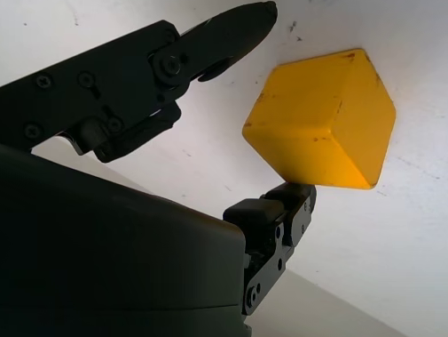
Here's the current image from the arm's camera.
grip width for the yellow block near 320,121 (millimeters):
70
